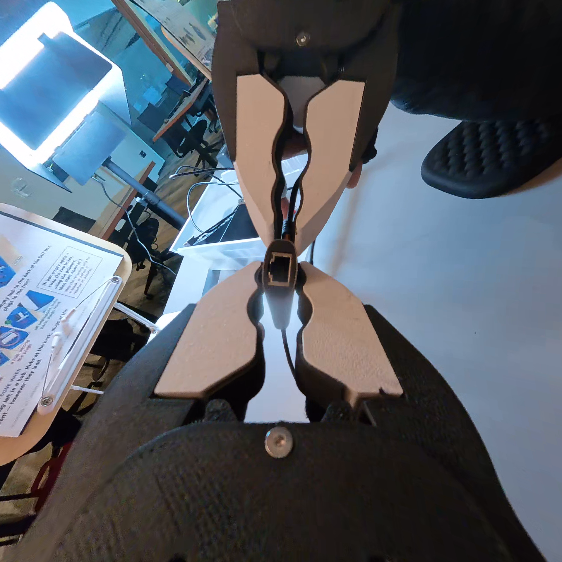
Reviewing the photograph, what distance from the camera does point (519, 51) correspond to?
18.9 cm

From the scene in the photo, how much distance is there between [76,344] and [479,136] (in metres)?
0.614

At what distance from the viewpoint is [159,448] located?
49 mm

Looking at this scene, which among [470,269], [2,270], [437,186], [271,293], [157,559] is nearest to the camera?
[157,559]

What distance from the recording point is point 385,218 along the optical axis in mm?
343

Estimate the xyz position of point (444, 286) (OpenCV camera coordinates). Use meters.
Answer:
(0.176, 0.006, 0.253)

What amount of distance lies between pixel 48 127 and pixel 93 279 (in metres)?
0.230

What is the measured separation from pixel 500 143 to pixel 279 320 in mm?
344

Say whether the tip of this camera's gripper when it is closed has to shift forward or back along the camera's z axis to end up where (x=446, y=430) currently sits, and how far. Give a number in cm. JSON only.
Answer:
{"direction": "back", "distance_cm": 8.8}

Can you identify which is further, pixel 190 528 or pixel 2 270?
pixel 2 270

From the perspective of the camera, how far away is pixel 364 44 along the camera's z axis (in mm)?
113

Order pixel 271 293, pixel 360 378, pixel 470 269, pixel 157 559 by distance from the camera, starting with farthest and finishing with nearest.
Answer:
pixel 470 269 → pixel 271 293 → pixel 360 378 → pixel 157 559

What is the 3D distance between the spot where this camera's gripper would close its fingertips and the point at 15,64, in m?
0.504

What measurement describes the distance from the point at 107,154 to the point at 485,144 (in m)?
0.779

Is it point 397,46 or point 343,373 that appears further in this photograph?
point 397,46

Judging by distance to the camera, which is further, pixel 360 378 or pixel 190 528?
pixel 360 378

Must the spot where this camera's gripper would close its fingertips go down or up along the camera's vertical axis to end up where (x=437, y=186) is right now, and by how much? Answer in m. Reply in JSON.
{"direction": "up", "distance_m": 0.116}

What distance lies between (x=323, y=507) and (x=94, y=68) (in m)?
0.560

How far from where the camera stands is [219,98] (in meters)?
0.125

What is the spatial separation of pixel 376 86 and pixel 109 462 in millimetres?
171

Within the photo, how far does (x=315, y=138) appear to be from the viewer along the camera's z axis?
12.3 cm

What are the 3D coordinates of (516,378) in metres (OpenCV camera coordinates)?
(0.189, 0.079, 0.190)

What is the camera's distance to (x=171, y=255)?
96.83 inches

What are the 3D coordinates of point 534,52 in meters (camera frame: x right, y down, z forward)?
(0.203, -0.183, 0.189)

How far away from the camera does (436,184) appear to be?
0.311 m

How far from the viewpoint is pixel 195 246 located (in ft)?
1.416

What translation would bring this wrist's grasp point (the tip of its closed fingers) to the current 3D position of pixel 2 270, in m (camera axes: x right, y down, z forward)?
(-0.410, -0.006, 0.203)
